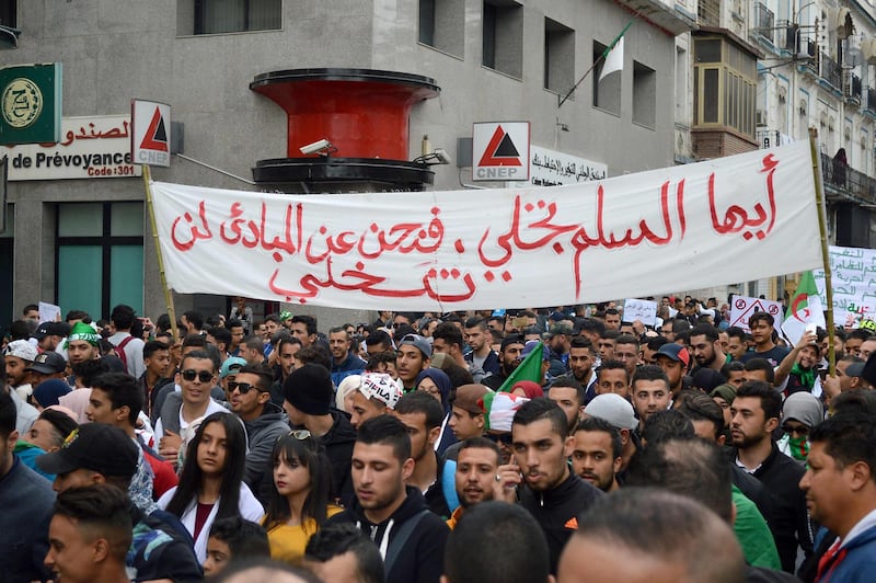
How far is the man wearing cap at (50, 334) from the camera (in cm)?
1119.1
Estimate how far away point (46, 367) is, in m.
8.586
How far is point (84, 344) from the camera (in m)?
9.484
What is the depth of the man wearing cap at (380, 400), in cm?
665.6
